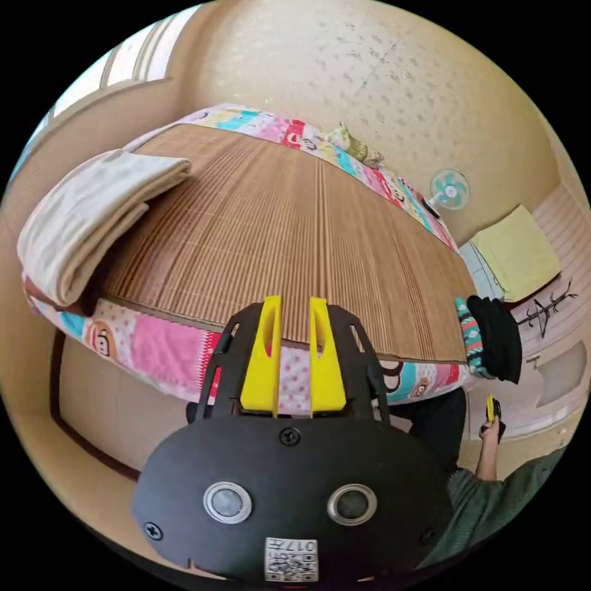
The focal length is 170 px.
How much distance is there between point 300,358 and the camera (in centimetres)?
29.2

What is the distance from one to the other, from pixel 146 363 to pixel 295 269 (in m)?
0.33

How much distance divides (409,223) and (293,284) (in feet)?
2.98

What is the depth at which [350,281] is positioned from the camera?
1.392 ft

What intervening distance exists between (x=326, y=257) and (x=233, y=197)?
29.1cm

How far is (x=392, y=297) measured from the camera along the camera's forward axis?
0.47 m

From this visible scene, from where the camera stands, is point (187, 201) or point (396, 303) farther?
point (396, 303)

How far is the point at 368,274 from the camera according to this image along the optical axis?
1.528 ft

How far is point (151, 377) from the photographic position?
201 millimetres

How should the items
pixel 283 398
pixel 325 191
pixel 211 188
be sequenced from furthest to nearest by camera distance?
1. pixel 325 191
2. pixel 211 188
3. pixel 283 398

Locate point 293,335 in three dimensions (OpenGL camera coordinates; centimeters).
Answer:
(-0.9, -6.1, -30.6)

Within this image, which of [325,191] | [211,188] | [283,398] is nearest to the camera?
[283,398]

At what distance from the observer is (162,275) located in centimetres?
25.5

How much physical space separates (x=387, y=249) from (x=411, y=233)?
0.36 meters

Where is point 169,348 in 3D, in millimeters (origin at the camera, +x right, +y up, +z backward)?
(-199, -72, -220)

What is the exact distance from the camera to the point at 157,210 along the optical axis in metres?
0.29

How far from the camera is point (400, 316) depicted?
450mm

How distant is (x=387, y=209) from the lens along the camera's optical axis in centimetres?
77.3

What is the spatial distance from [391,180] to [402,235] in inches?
34.98

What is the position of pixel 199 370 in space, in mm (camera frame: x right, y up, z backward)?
(-154, -106, -232)

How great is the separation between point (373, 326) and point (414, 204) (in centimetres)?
135.6

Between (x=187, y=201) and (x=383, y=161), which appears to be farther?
(x=383, y=161)

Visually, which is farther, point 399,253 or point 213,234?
point 399,253
